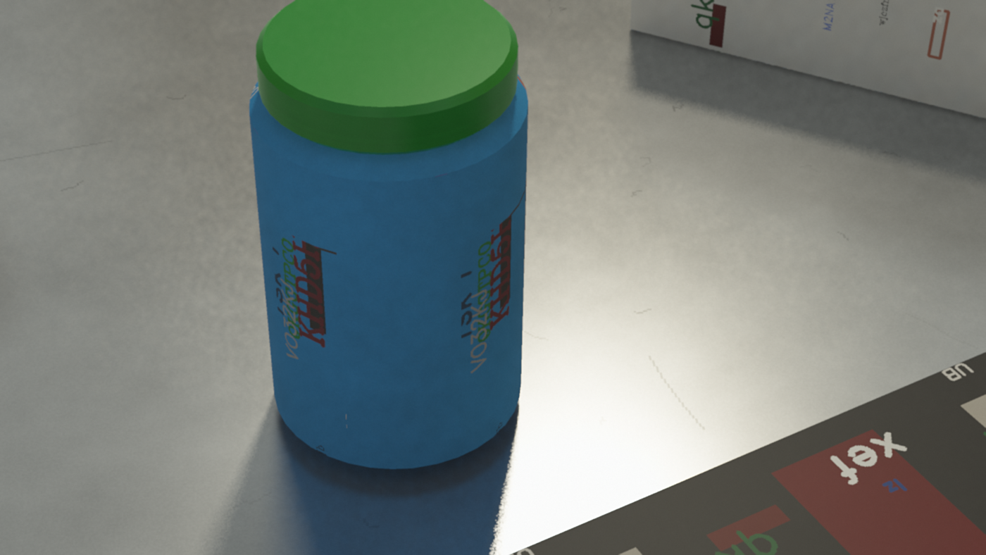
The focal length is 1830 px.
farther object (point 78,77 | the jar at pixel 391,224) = Point 78,77
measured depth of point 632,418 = 0.574 meters
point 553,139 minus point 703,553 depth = 0.195 meters
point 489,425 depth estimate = 0.554 meters
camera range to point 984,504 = 0.516 meters
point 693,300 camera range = 0.621 meters
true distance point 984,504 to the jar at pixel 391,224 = 0.185 meters
